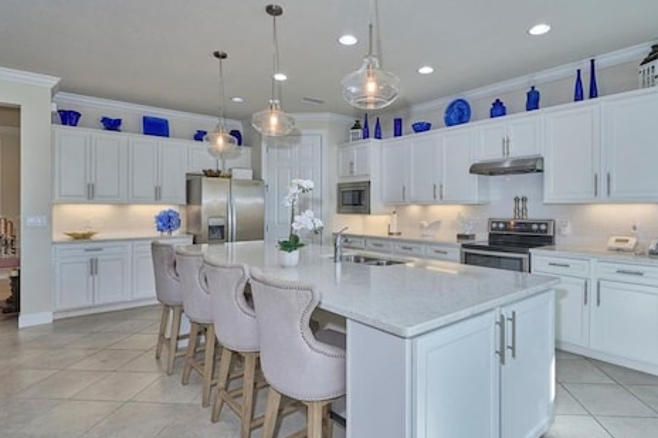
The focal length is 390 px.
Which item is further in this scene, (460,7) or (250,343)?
(460,7)

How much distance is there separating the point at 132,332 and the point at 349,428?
3.49 metres

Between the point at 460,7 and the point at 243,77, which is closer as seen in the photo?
the point at 460,7

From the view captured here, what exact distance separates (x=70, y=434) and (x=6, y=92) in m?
3.76

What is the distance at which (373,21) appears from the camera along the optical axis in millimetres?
2928

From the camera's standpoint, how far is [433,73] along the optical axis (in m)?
4.05

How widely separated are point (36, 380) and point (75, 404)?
650 millimetres

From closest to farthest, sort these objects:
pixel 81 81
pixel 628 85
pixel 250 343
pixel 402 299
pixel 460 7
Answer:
1. pixel 402 299
2. pixel 250 343
3. pixel 460 7
4. pixel 628 85
5. pixel 81 81

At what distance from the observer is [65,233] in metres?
5.46

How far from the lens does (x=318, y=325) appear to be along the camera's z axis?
252cm

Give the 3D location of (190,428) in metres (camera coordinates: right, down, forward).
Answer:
(-0.80, 1.24, 2.47)

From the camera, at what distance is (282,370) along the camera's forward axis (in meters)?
1.72

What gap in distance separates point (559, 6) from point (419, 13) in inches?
38.8

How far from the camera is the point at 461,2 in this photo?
102 inches

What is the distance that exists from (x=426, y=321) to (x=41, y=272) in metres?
4.85

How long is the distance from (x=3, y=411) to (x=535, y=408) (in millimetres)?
3224

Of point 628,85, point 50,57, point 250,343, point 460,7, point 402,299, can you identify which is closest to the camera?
point 402,299

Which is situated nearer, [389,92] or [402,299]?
[402,299]

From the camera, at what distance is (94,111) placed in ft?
18.4

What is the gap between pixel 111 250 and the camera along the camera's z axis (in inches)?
203

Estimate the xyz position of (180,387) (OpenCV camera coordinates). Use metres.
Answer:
(-1.06, 1.22, 3.02)

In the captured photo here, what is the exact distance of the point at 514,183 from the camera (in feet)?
13.8

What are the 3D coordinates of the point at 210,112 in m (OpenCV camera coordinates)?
(-1.77, -1.64, 6.15)
